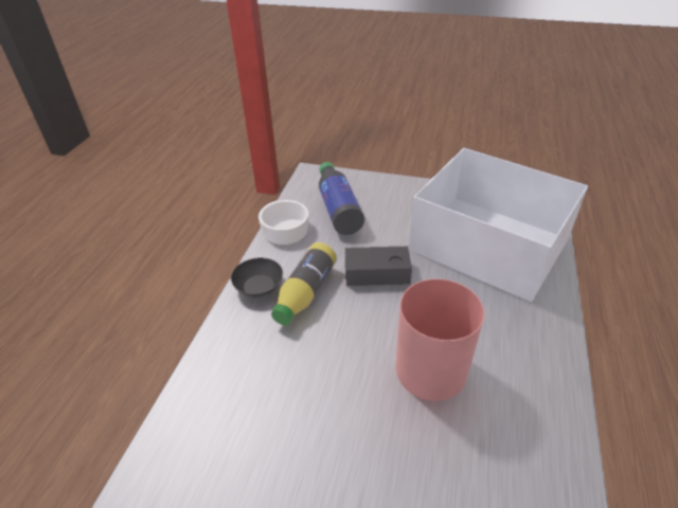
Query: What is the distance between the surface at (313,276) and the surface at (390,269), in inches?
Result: 4.6
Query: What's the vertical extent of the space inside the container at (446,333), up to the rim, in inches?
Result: 4.6
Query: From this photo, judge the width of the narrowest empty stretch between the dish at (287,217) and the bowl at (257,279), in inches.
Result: 2.3
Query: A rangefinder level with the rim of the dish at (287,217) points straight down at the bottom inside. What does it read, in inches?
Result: 1.2
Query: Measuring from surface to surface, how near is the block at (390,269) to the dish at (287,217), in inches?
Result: 3.7
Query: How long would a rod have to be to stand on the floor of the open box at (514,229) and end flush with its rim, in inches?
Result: 4.2
